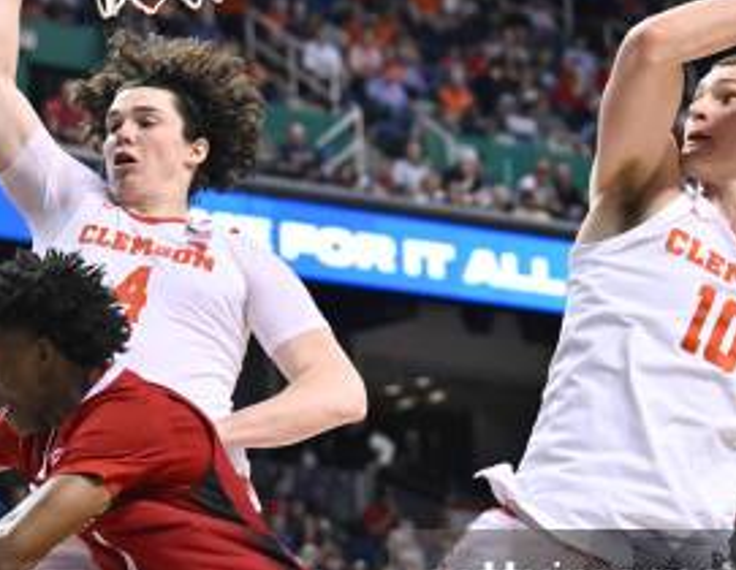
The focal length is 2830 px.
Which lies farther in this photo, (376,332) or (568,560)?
(376,332)

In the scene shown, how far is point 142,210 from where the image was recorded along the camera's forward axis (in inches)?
265

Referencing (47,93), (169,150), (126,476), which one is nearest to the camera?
(126,476)

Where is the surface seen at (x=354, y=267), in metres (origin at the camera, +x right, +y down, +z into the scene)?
(-0.10, -0.13, 21.12)

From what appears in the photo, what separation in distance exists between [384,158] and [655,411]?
17400mm

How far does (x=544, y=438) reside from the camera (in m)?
5.99

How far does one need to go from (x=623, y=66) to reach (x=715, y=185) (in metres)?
0.39

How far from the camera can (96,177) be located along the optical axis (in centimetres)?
684

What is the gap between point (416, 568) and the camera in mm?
20660

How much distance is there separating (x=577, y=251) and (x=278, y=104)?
650 inches

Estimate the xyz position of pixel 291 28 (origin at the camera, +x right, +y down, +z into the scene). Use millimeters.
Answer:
(-660, -2219, 24586)

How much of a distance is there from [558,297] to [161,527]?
16318 millimetres

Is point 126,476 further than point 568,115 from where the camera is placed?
No

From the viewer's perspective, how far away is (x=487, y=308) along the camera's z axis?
22.4 metres

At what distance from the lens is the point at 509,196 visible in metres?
22.8

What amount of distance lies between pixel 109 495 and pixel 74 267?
52cm

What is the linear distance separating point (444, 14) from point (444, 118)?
2566 millimetres

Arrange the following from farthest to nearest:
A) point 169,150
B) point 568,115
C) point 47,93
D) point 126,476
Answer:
point 568,115 → point 47,93 → point 169,150 → point 126,476

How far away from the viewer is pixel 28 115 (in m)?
6.86

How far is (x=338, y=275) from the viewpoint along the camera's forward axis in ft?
69.0

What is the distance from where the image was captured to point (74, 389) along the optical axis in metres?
5.92

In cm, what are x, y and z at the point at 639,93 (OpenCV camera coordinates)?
(56, -40, 595)

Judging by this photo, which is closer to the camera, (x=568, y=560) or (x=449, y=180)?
(x=568, y=560)
